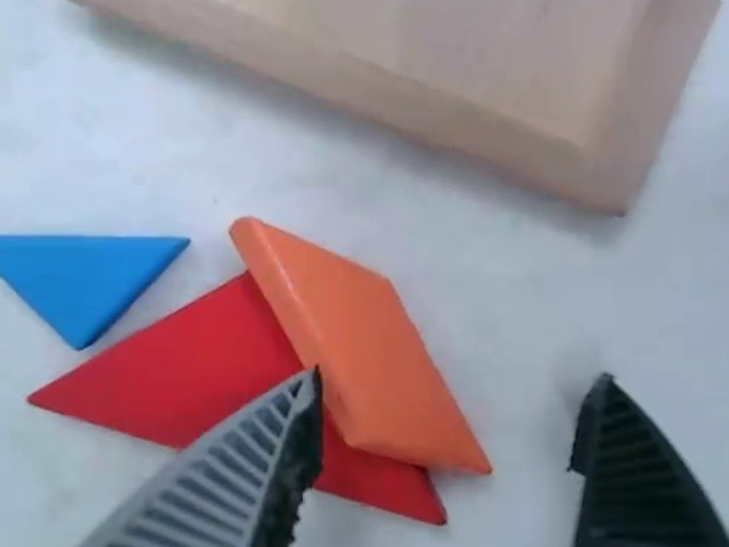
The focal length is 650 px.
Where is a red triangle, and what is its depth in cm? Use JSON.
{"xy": [174, 369], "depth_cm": 14.5}
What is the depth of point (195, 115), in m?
0.143
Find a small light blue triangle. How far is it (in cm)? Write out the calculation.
Pixel: (82, 279)
Endpoints: (76, 349), (78, 236)
Size in the image = √((78 - 76)² + (349 - 236)²) = 113 px
Actual size ≈ 2.6 cm
Depth = focal length · actual size / size in the image = 650 · 2.6 / 113 = 15.0 cm
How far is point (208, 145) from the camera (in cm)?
14.3
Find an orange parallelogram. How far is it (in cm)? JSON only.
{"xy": [353, 342], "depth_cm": 12.8}
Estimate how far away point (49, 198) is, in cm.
14.8
